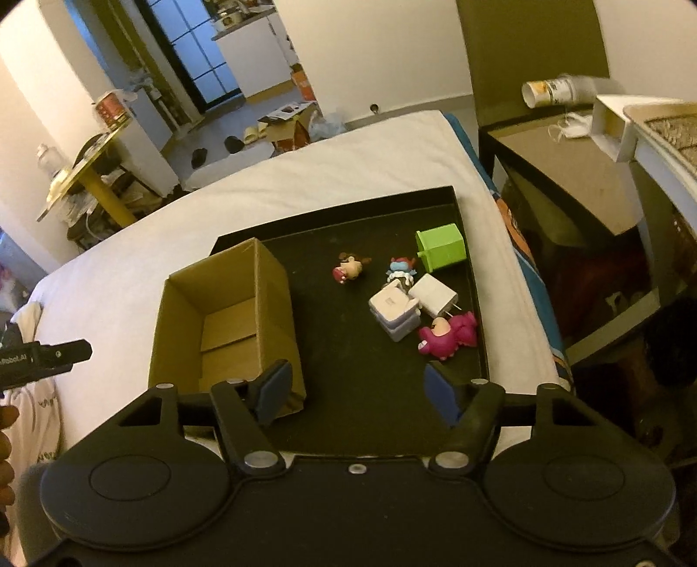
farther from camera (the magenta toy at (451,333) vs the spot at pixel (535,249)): The spot at pixel (535,249).
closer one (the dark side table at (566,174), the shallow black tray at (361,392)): The shallow black tray.
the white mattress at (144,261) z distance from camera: 0.651 m.
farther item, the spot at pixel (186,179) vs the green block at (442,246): The spot at pixel (186,179).
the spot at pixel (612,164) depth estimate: 0.422 m.
